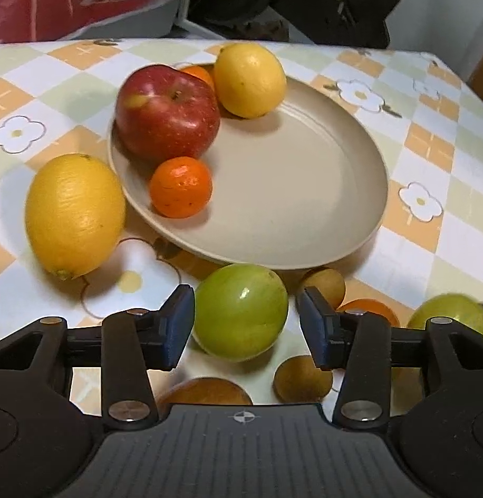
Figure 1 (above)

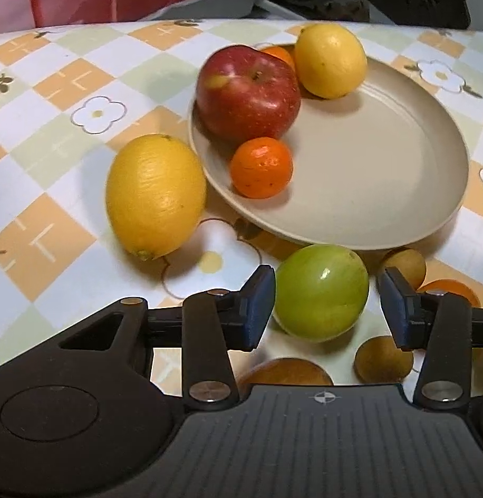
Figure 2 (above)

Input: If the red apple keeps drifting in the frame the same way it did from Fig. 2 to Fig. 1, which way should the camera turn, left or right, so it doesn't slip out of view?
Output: Left
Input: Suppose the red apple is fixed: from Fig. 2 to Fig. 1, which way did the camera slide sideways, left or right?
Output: Right
